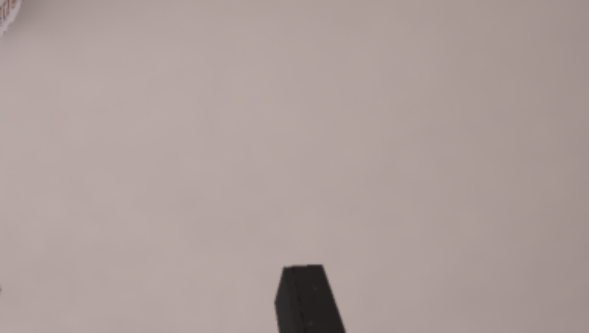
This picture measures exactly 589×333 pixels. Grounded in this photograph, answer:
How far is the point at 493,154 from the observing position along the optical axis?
23.2cm

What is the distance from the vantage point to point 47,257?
0.27 metres

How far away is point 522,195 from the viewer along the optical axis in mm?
252

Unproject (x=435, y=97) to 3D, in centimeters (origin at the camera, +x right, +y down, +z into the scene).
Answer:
(5.6, -2.6, 20.9)

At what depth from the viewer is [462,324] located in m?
0.33

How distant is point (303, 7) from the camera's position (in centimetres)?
17.9

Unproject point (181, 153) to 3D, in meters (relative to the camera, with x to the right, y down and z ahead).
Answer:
(-0.047, -0.005, 0.220)

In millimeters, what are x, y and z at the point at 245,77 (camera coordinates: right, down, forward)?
(-18, -33, 197)

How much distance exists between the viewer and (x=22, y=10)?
0.17 metres

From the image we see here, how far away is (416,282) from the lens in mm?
292

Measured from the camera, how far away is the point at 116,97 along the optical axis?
199mm

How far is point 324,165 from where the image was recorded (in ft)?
0.75
